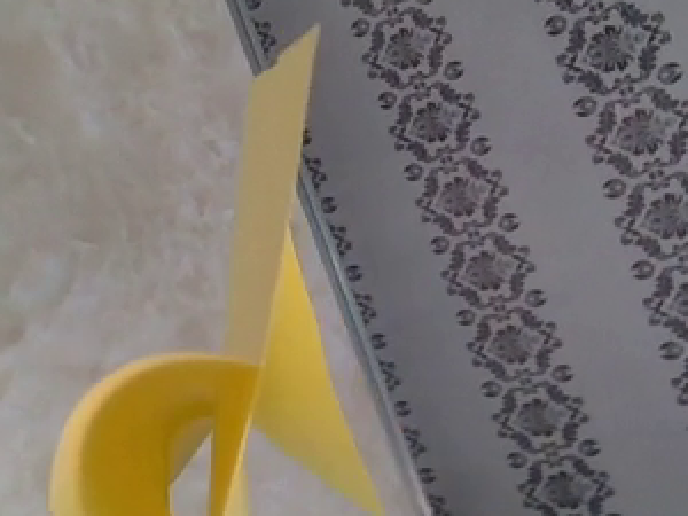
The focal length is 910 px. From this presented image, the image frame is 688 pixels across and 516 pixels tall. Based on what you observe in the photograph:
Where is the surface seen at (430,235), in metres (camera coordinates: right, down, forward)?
(0.064, -0.017, 0.723)

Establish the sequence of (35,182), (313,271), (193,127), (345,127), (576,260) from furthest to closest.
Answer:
(345,127) → (576,260) → (313,271) → (193,127) → (35,182)

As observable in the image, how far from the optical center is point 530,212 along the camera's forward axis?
0.689 m

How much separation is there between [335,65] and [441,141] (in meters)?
0.103

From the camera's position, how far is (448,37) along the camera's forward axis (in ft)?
2.259

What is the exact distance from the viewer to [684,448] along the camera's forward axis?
678 mm

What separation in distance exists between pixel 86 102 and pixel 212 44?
147mm

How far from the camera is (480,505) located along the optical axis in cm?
75.1

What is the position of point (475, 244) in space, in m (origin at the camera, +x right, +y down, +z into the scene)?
(0.097, -0.010, 0.710)

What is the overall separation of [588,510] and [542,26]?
1.183 ft

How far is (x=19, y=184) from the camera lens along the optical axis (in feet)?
1.379

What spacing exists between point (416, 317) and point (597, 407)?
0.149 metres

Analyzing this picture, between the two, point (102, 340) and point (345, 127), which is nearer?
point (102, 340)

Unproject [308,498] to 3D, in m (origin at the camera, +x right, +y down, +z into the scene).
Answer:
(-0.022, 0.147, 0.551)

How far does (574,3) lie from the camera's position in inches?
25.59

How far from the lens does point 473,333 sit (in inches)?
28.54

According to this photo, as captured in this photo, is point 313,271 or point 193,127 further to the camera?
point 313,271

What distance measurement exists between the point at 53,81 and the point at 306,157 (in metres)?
0.310

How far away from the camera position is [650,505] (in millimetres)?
696

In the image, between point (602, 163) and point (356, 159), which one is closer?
point (602, 163)

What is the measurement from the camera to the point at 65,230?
43.8cm

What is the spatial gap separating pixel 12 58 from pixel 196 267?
6.12 inches

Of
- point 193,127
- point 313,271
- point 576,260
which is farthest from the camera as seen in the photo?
point 576,260
